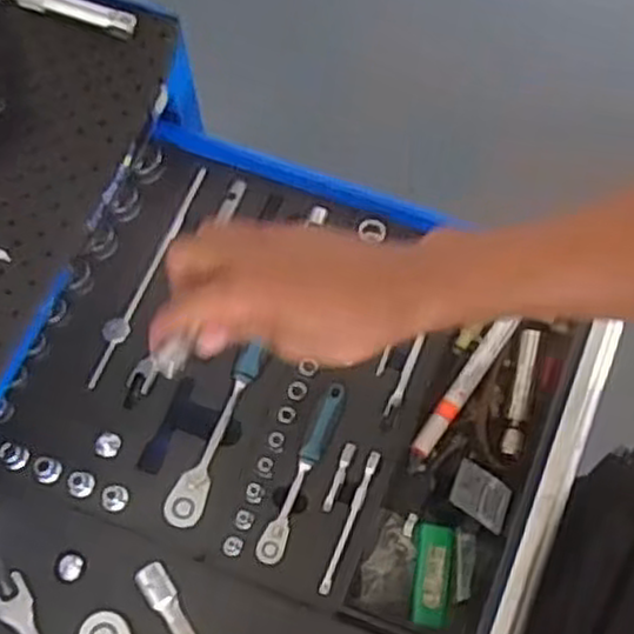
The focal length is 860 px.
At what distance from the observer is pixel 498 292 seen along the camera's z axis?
1.507ft

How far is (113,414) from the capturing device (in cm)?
60.4

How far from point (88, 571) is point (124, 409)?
0.114m

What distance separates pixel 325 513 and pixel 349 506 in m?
0.017

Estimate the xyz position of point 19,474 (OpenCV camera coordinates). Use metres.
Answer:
(-0.204, 0.109, 0.584)

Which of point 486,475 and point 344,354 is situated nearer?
point 344,354

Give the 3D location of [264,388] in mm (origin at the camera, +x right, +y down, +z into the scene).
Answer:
(-37, 51, 602)

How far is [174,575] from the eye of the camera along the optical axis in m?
0.554

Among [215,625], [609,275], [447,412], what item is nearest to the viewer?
[609,275]

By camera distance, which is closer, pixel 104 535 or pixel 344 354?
pixel 344 354

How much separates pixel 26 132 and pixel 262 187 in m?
0.177

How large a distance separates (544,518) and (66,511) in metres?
0.315

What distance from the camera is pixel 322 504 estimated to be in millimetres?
572

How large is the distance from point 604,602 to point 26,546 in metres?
0.370

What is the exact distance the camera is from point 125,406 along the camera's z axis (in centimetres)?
60.8

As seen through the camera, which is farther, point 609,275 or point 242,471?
point 242,471

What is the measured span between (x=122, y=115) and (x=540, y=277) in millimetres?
308

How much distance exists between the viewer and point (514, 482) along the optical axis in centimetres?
59.8

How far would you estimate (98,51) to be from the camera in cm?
63.0

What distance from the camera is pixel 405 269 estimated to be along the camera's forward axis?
1.569 feet

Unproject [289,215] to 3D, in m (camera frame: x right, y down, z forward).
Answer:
(-0.021, -0.077, 0.681)

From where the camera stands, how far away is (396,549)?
575 mm

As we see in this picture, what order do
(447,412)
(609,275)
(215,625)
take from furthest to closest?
1. (447,412)
2. (215,625)
3. (609,275)
